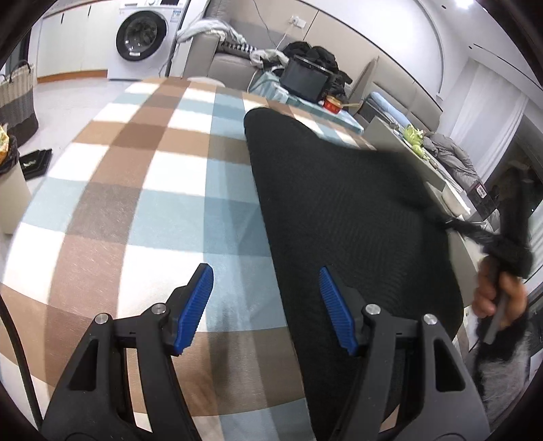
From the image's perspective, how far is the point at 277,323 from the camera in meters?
0.15

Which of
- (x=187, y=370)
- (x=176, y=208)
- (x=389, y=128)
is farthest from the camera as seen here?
(x=389, y=128)

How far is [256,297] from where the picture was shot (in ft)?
0.51

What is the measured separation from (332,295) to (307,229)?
0.07m

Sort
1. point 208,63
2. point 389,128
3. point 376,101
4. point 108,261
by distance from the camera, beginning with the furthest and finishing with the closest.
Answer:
point 376,101, point 208,63, point 389,128, point 108,261

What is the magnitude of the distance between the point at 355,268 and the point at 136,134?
0.29 m

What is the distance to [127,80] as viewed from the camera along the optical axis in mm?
1394

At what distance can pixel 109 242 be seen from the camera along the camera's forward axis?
0.435ft

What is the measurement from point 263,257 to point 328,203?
3.02 inches

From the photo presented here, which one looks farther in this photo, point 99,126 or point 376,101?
point 376,101

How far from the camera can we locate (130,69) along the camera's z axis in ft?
4.28

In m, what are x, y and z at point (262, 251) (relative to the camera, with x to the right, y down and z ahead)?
(-0.002, 0.035, 0.189)

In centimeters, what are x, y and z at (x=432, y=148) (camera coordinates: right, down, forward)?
(245.8, -95.4, 221.6)

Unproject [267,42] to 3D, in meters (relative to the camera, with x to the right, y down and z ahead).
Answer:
(0.026, -1.869, 1.721)

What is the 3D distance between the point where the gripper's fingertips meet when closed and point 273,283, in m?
0.05

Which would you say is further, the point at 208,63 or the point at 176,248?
the point at 208,63

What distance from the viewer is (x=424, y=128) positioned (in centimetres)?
304.5

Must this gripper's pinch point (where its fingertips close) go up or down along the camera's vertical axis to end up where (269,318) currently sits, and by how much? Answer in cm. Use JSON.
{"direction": "down", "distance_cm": 4.8}

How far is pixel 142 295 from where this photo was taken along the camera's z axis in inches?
4.78

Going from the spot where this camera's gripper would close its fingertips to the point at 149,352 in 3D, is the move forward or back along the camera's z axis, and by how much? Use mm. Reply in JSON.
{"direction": "back", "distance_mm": 79}

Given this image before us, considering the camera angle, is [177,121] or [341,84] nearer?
[177,121]

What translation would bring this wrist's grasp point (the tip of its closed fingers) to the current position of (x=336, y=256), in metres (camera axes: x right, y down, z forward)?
(0.054, -0.002, 0.019)

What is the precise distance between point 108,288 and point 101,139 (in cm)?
19.5

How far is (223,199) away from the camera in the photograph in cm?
21.1

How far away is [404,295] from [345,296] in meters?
0.12

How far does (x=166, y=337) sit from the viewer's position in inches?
2.54

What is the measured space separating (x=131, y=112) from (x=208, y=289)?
30.4 cm
